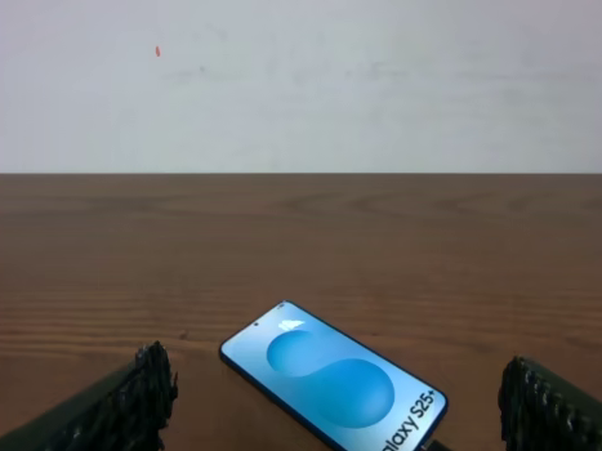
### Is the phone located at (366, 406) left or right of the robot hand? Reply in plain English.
Aligning the TCP with the phone located at (366, 406) requires a shift to the right.

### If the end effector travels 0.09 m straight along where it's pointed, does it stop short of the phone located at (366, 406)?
yes

